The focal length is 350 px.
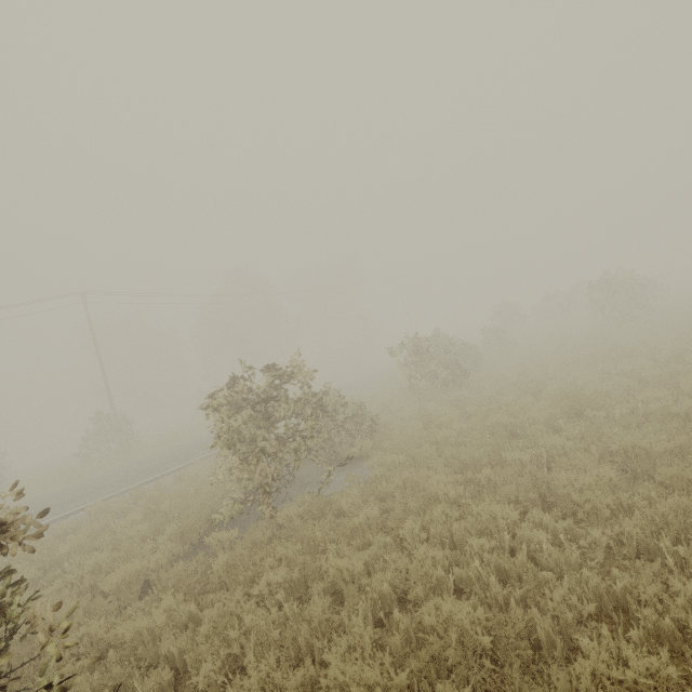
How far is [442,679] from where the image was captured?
325cm

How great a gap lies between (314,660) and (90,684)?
276 cm

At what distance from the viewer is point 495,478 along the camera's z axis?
20.8ft

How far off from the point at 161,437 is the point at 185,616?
26967 millimetres

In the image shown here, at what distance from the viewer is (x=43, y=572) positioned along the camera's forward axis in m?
8.47

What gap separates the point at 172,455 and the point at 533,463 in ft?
55.7

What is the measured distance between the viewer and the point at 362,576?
5.00 metres

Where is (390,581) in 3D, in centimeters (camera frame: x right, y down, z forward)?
(61, 318, 467)

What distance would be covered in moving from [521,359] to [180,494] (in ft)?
54.3

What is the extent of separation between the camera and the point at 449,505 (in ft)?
19.9

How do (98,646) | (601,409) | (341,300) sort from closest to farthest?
(98,646), (601,409), (341,300)

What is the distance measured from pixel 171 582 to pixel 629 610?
6.11m

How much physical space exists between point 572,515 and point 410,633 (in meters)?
3.30

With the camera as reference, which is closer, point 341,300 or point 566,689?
point 566,689

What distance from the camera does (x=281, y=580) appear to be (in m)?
5.12

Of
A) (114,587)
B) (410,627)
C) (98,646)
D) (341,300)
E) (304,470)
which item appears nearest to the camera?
(410,627)

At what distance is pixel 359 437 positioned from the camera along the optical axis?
437 inches

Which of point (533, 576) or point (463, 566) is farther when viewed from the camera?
point (463, 566)

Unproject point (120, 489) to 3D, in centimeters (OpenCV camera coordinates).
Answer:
(-911, 579, 1398)

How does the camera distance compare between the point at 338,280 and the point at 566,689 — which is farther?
the point at 338,280

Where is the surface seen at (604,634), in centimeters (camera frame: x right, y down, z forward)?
(233, 259, 312)

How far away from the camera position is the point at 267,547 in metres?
6.04
